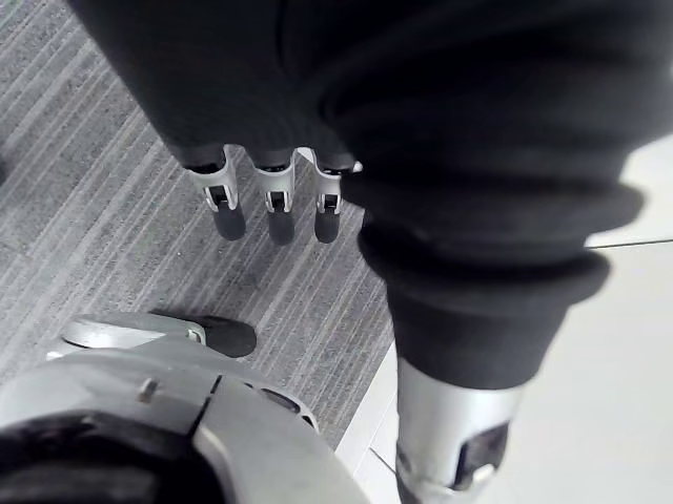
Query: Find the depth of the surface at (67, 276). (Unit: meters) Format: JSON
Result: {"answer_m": 0.497}
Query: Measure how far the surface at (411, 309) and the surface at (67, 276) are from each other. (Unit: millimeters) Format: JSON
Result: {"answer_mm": 621}
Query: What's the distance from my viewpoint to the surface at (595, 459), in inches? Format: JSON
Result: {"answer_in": 12.8}
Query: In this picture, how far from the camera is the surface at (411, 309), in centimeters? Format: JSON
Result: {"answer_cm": 6.7}
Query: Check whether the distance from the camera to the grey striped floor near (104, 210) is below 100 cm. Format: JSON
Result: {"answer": true}
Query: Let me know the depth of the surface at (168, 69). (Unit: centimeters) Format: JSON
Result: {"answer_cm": 6.2}
